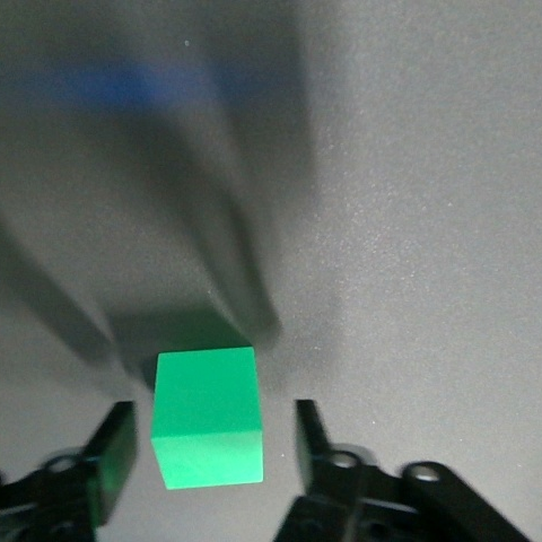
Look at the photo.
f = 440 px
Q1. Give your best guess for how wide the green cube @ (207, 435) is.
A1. 3.4 centimeters

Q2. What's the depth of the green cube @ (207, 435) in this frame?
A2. 13.6 centimeters

